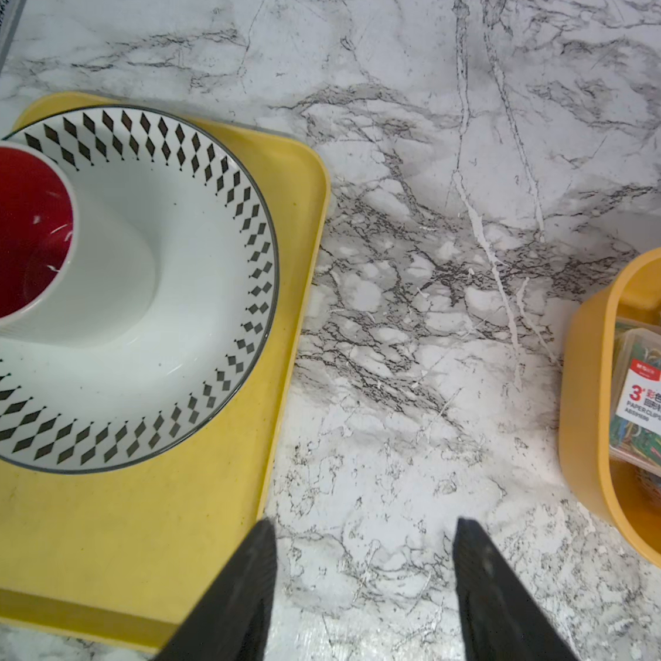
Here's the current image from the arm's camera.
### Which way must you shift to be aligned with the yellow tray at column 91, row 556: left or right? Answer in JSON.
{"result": "left"}

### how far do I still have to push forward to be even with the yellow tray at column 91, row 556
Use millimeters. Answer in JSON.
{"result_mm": 85}

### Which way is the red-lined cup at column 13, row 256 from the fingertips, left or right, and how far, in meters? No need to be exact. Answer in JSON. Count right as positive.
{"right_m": -0.19}

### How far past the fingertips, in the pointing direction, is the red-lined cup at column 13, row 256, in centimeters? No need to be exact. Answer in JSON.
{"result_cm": 15}

